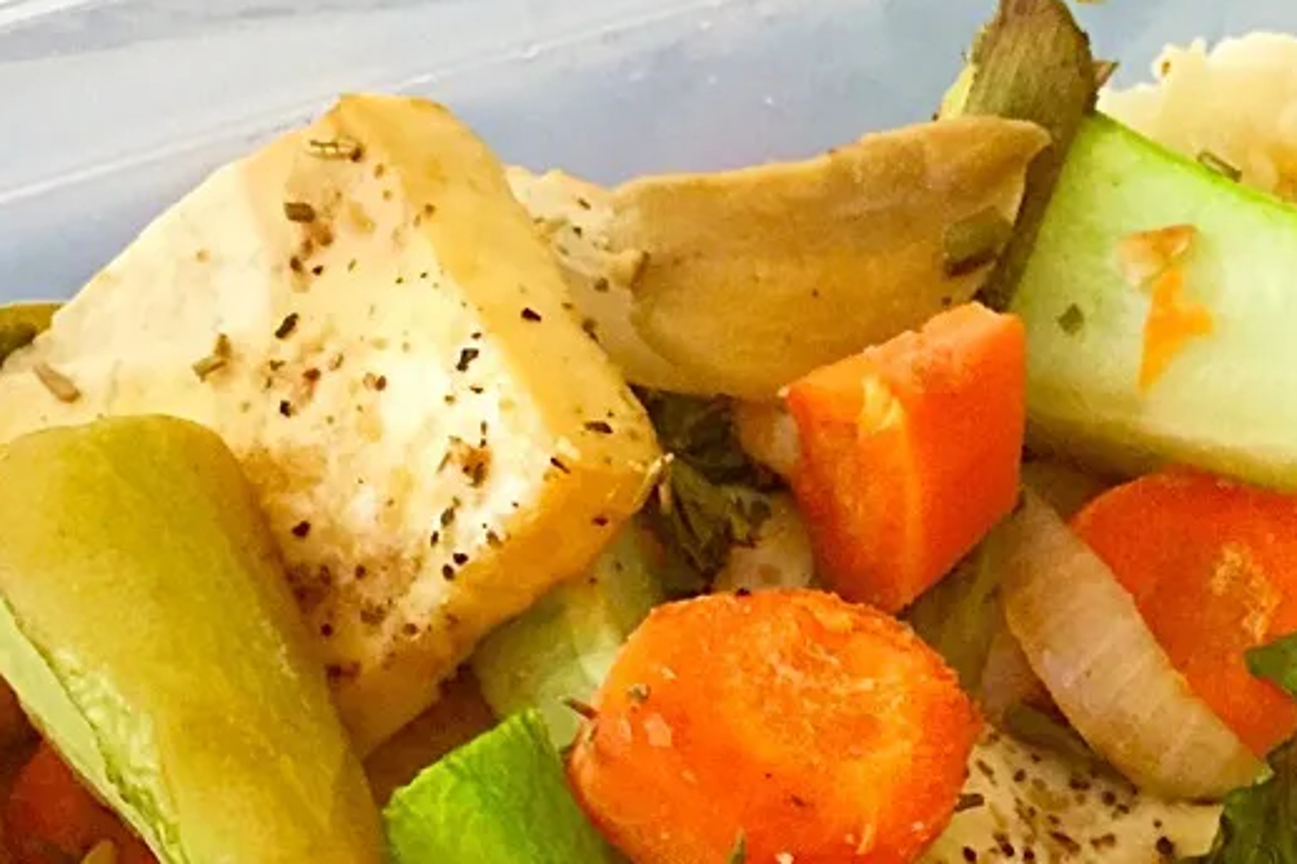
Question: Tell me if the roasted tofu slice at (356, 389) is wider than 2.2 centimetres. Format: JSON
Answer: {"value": true}

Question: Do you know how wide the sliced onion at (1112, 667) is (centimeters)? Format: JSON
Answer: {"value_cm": 0.8}

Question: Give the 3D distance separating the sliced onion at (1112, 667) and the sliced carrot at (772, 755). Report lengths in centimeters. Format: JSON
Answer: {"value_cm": 3.1}

